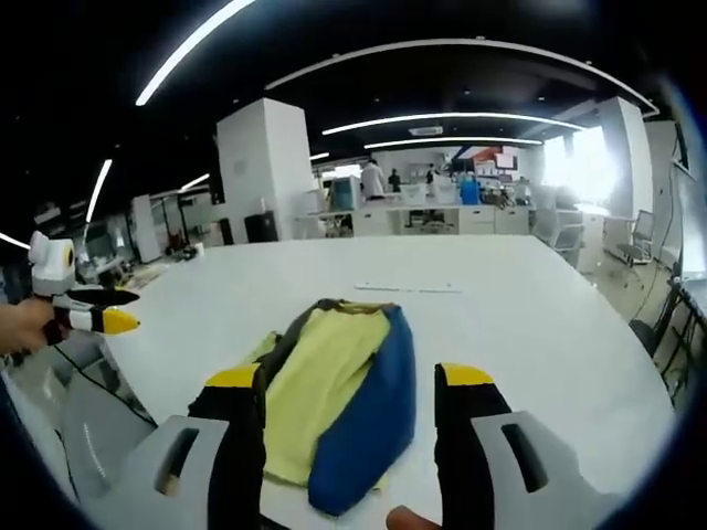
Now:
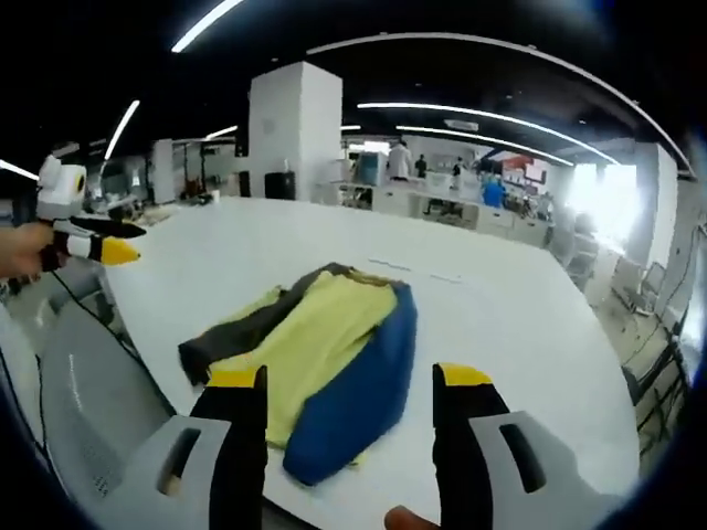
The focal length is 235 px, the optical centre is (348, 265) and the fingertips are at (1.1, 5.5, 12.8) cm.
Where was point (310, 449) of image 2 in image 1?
[329, 480]
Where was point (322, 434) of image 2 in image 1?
[338, 467]
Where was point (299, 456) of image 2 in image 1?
[320, 489]
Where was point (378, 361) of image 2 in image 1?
[380, 388]
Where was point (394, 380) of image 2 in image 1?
[399, 402]
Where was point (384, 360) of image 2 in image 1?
[386, 385]
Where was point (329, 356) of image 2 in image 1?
[330, 393]
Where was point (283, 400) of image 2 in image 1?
[293, 445]
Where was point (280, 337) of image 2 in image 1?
[281, 383]
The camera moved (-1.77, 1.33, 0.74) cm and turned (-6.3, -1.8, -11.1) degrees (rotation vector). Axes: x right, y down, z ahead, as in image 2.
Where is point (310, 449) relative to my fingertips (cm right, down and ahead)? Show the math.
Same point in image 1: (329, 480)
Lens distortion: too large to triangulate
Depth by eye ≈ 17.7 cm
Right of the camera ≈ -3.8 cm
Down from the camera ≈ 18.2 cm
From the fingertips = (right, down, depth) - fingertips = (-3.8, 18.2, 17.7) - (1.1, 5.5, 12.8) = (-4.9, 12.7, 4.9) cm
Is that point where the fingertips would close? no
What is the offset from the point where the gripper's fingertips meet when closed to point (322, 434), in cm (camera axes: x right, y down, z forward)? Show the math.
Same point in image 1: (338, 467)
Lens distortion: too large to triangulate
Depth by eye ≈ 19.5 cm
Right of the camera ≈ -2.7 cm
Down from the camera ≈ 17.5 cm
From the fingertips = (right, down, depth) - fingertips = (-2.7, 17.5, 19.5) - (1.1, 5.5, 12.8) = (-3.8, 12.0, 6.7) cm
Is that point where the fingertips would close? no
